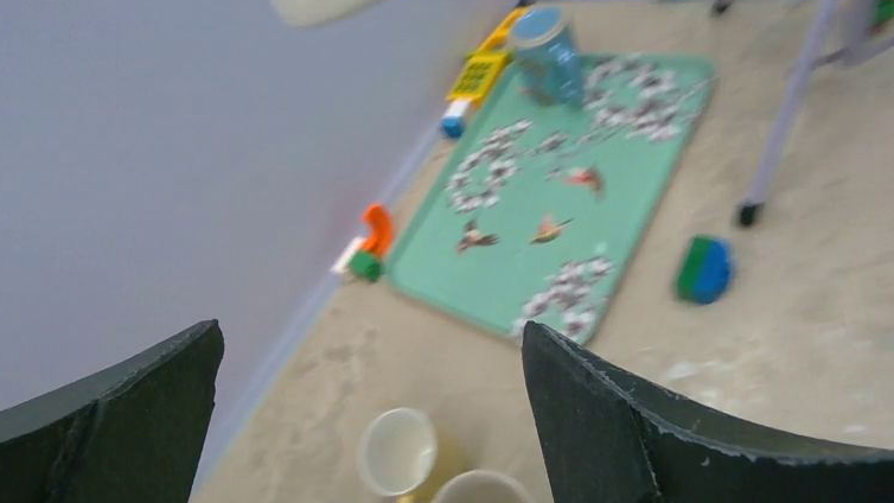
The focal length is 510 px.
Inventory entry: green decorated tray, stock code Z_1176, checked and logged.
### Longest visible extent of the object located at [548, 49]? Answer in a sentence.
I'd put the object located at [548, 49] at 13.3 cm.

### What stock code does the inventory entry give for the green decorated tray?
Z_1176

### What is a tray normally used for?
It is normally used for carrying or holding items such as food and drinks.

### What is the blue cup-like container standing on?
The green tray

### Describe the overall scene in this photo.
A green tray decorated with birds and blossoms lies on a beige surface beside a pale wall, with a blue cup-like container at its far end. Colourful toy-like pieces are scattered around it, and two light-coloured cups are partly visible near the bottom. Two dark gripper fingers reach in from the lower edge.

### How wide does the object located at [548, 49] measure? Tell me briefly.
Something like 7.7 cm.

